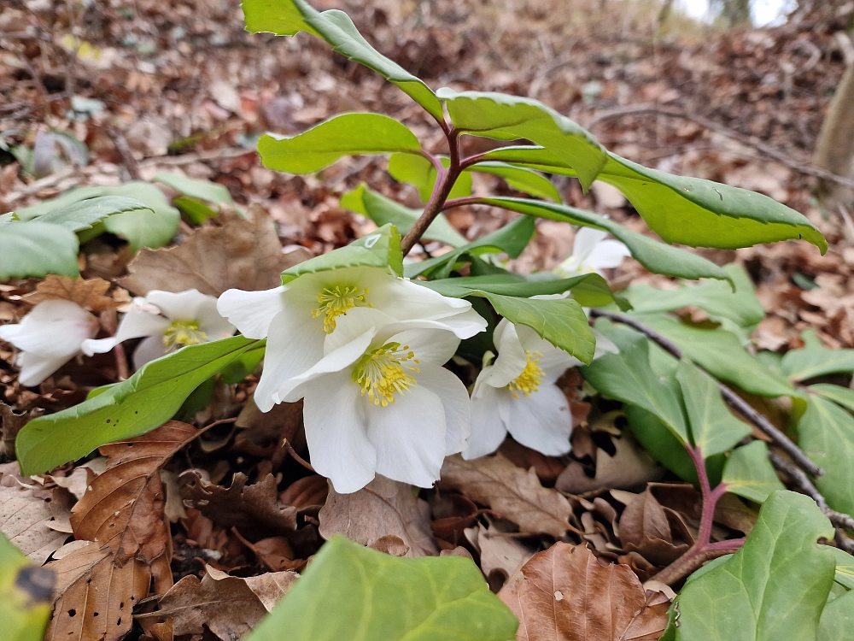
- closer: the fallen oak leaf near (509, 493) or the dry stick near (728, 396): The fallen oak leaf.
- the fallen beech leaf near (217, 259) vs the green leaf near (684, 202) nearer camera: The green leaf.
